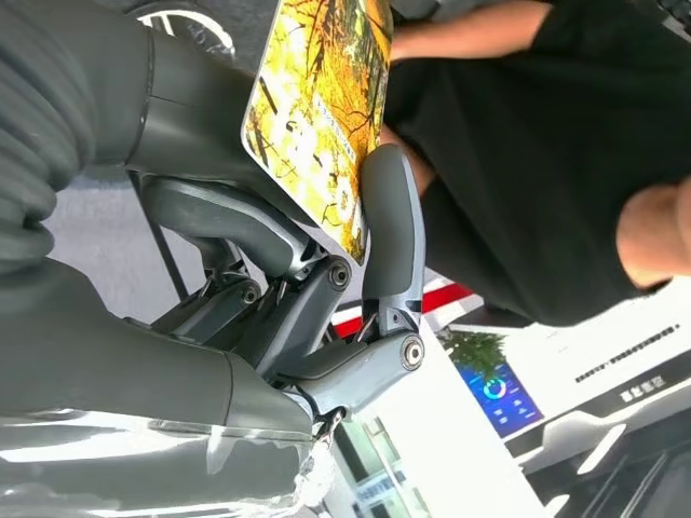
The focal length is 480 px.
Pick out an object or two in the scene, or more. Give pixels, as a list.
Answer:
- yellow printed card [323, 108]

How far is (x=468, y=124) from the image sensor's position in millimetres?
631

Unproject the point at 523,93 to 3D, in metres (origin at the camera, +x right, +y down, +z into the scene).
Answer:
(0.227, -0.212, 0.601)

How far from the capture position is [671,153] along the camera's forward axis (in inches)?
20.11

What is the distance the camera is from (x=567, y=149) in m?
0.560

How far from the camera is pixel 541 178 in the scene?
1.878 feet

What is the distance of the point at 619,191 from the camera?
0.528m

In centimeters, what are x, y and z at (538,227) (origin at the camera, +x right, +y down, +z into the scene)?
(23.6, -3.9, 57.7)

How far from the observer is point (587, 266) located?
558mm

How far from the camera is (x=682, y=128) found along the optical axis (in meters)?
0.510

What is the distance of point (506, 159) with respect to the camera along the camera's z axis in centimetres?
60.0
